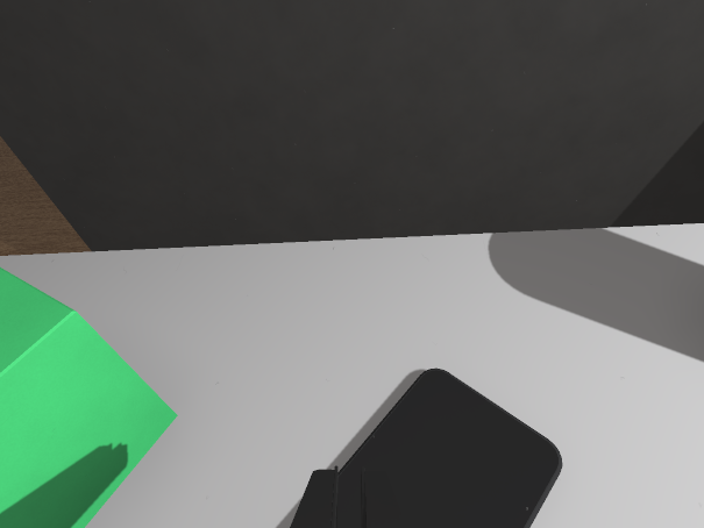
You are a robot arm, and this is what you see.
The surface at (x=208, y=518) lies at roughly 197mm from the camera.
The estimated depth of the surface at (x=392, y=101) from the camera is 571mm.
Of the surface at (x=427, y=57) and the surface at (x=65, y=323), the lower depth value goes to the surface at (x=65, y=323).
